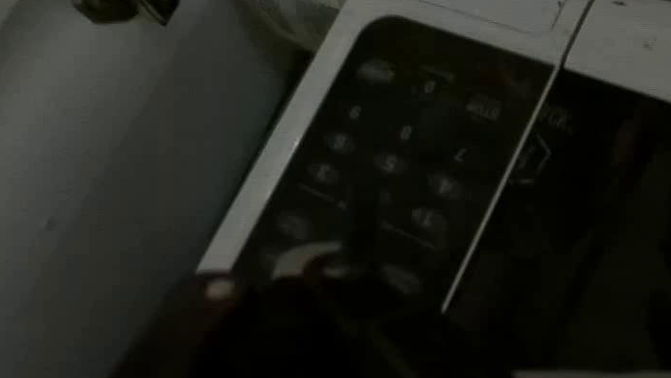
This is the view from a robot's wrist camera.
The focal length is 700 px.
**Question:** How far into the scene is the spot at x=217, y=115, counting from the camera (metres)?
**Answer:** Roughly 0.443 metres.

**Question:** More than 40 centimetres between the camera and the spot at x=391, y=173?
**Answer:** No.

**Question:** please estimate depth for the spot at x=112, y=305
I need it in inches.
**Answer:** Roughly 17.1 inches.

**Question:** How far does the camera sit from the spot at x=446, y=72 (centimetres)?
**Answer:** Roughly 26.5 centimetres.

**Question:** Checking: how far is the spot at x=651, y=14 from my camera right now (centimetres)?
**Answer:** Roughly 24.4 centimetres.

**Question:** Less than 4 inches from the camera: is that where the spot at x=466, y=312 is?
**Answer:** No.

